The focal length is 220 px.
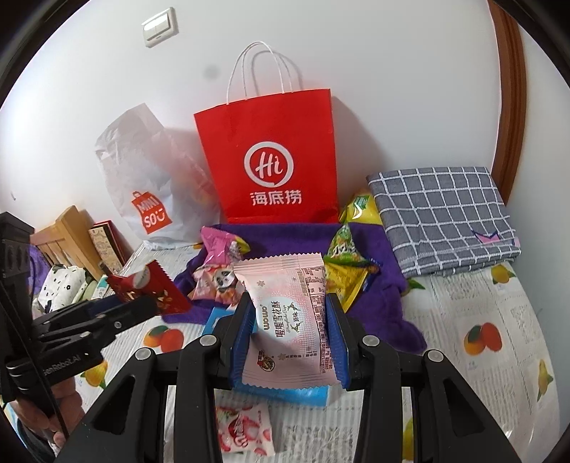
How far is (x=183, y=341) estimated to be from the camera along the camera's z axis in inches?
10.99

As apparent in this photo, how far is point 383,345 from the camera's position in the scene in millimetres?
69

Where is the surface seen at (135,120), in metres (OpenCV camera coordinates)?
(-0.271, -0.204, 0.294)

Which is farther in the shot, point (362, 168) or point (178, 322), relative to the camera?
point (362, 168)

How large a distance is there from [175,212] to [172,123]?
0.221 m

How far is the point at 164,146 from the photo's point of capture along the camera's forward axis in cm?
35.6

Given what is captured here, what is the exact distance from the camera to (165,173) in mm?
356

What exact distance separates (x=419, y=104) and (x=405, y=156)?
127 millimetres

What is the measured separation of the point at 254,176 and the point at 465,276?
1.376 ft

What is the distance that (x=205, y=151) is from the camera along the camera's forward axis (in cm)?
35.6

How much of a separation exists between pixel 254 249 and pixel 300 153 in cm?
19.6

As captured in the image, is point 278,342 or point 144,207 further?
point 144,207

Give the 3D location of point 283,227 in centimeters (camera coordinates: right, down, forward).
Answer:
(-0.3, -0.7, 42.1)

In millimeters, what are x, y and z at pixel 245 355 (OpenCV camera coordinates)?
(-17, 52, 83)

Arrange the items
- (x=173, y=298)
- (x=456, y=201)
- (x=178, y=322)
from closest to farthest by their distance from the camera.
(x=173, y=298) → (x=178, y=322) → (x=456, y=201)

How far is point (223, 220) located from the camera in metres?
0.478

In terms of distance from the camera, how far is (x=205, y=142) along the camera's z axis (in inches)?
13.62

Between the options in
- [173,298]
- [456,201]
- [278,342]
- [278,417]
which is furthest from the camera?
[456,201]

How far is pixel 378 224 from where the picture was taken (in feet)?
1.243

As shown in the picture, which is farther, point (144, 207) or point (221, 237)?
point (144, 207)

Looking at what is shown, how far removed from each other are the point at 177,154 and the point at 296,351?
42.3 centimetres

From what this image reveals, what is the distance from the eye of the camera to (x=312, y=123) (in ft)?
1.013

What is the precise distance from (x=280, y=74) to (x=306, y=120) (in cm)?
15.0
